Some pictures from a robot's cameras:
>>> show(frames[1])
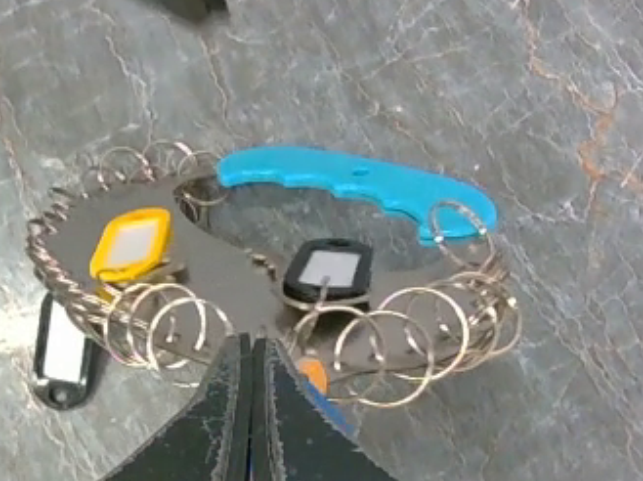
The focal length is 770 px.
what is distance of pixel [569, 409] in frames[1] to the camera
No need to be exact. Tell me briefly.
Looks like 28 cm.
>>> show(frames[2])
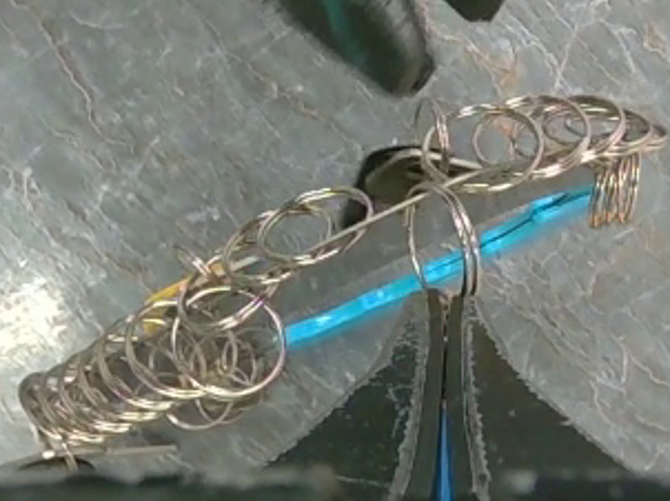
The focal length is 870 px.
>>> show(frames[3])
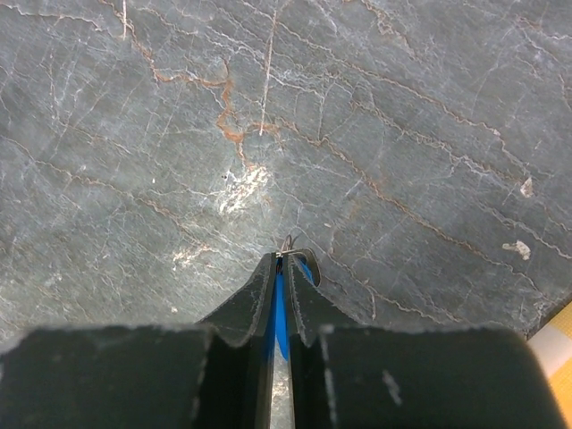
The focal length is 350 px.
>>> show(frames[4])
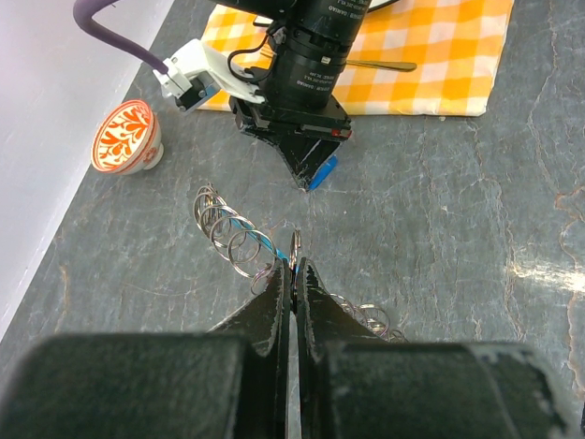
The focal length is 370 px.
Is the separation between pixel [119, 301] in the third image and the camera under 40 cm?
Yes.
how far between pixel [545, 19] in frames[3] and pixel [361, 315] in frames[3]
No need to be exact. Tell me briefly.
Just about 15 cm.
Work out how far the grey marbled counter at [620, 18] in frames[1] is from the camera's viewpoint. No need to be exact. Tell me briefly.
33 cm, roughly.
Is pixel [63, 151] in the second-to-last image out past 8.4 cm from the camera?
Yes.
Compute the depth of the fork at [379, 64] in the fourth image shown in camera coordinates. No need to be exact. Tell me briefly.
Maybe 41 cm.
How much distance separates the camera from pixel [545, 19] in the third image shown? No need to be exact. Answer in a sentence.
That's 14 cm.
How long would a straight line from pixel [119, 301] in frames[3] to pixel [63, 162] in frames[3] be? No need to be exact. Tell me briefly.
Close to 8 cm.
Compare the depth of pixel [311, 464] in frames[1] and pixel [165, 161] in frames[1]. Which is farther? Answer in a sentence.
Pixel [165, 161] in frames[1], it's more distant.
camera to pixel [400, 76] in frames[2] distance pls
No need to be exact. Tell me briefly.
Estimated at 12 cm.
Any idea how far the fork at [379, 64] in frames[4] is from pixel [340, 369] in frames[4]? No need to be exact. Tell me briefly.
Around 43 cm.
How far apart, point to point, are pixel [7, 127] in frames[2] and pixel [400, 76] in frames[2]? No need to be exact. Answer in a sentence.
The distance is about 21 cm.
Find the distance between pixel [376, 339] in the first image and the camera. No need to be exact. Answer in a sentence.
It's 21 cm away.
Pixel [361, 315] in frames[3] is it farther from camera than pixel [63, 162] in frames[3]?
No.
